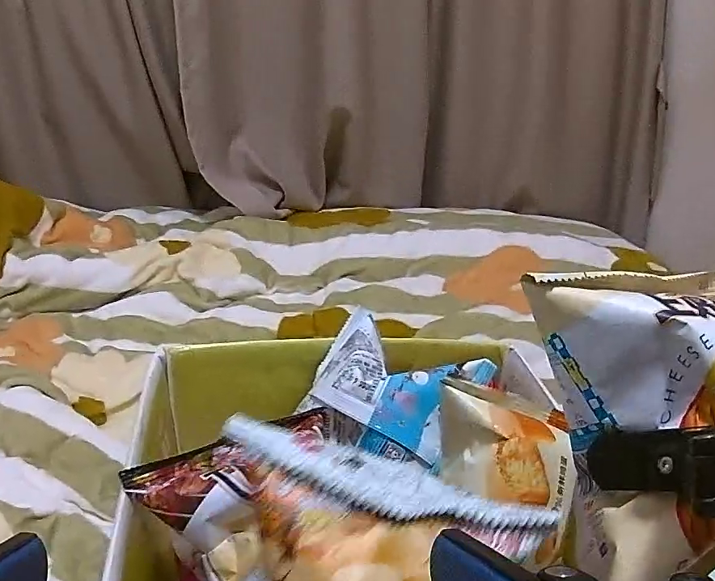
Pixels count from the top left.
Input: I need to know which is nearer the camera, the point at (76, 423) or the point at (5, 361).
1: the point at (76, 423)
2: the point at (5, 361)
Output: 1
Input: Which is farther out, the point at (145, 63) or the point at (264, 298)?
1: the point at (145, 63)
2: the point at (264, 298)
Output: 1
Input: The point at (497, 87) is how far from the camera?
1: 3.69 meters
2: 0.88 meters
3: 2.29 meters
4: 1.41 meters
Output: 4
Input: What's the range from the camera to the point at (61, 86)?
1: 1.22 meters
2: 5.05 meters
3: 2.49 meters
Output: 1
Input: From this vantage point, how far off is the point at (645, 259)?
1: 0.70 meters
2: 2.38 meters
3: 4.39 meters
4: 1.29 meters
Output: 4
